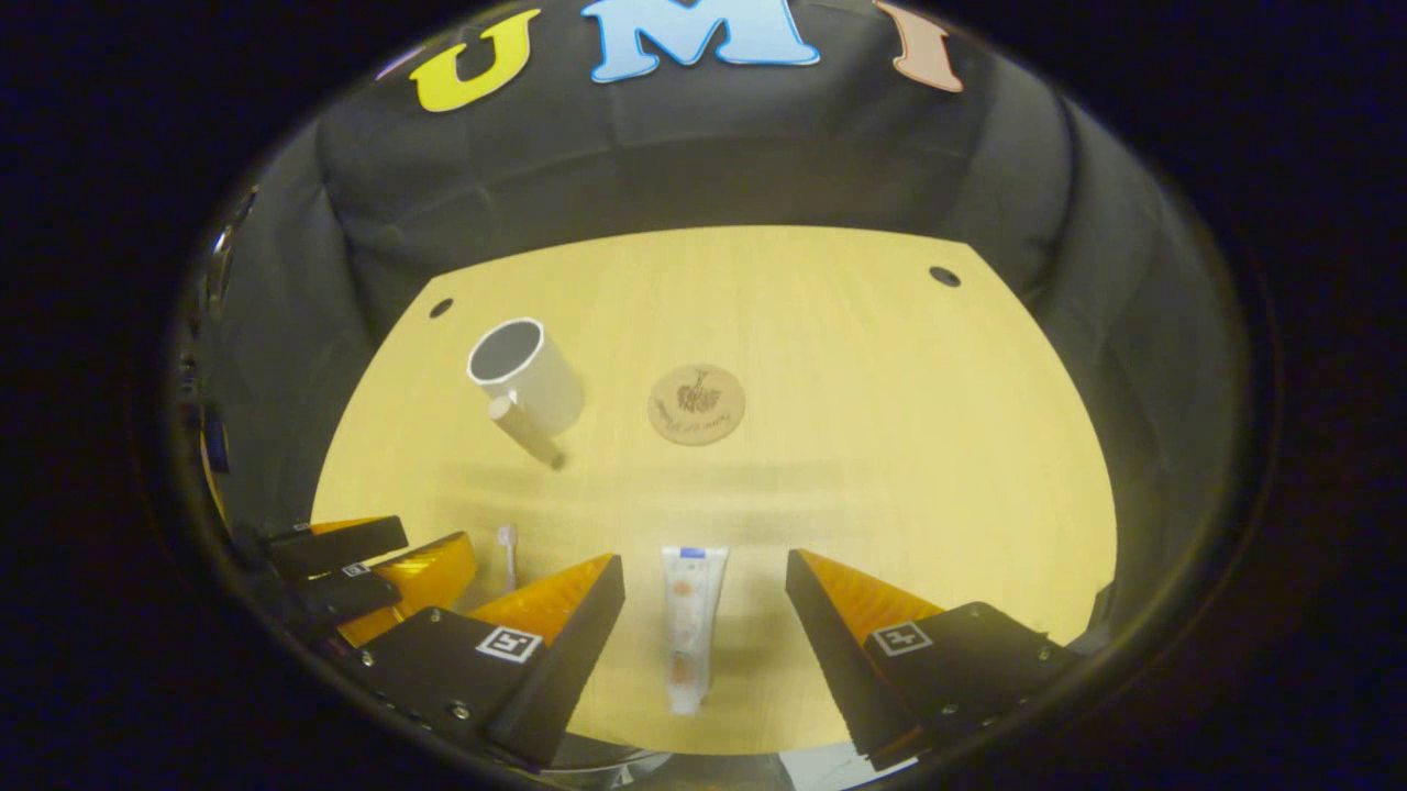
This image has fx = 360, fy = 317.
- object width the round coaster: 5.8 cm.
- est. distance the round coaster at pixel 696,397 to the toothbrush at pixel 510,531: 15.2 cm.
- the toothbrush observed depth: 19.9 cm.
